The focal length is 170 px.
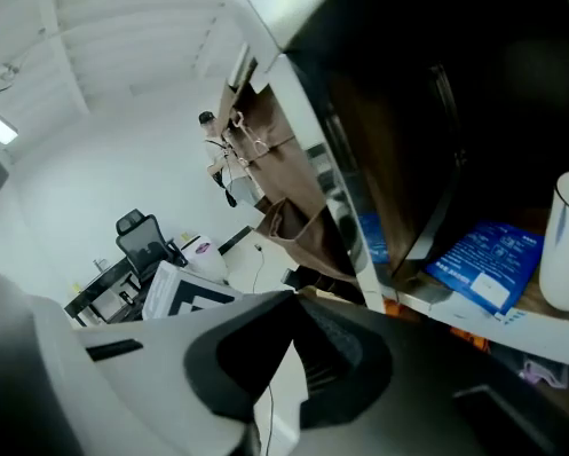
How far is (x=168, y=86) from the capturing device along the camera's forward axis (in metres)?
1.725

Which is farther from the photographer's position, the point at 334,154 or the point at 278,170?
the point at 278,170

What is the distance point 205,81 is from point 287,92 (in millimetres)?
3140

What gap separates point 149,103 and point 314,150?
2860mm

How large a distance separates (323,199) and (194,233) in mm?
2275

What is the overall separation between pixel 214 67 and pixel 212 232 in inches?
101.42

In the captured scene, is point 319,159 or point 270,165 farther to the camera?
point 270,165

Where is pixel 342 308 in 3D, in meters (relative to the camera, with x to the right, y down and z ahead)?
(0.030, 0.043, 0.085)

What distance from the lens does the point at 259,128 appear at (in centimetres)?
18.9

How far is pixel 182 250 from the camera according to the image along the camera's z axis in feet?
5.942

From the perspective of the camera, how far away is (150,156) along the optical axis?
1740 mm

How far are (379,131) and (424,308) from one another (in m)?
0.182

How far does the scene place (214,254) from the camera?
71.51 inches

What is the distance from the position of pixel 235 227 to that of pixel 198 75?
95.38 inches

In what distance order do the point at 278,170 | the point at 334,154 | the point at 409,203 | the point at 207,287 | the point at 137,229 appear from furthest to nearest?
1. the point at 137,229
2. the point at 278,170
3. the point at 409,203
4. the point at 207,287
5. the point at 334,154

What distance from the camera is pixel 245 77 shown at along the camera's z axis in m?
0.130

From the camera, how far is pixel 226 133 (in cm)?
24.8

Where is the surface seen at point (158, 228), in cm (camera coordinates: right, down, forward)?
(-132.2, 3.5, 161.0)

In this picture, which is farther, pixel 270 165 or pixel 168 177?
pixel 168 177

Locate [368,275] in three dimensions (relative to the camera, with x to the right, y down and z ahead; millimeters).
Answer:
(74, 44, 144)

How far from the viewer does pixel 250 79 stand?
0.439 ft

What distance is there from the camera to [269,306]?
0.085 metres

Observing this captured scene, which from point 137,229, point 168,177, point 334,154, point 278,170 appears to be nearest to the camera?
point 334,154
